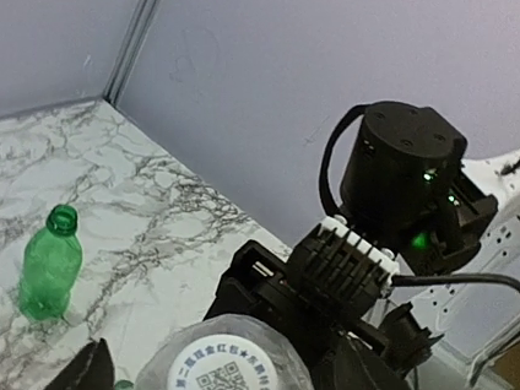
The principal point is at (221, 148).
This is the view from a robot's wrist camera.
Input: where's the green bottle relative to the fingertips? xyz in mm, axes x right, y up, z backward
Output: (-163, -50, -281)
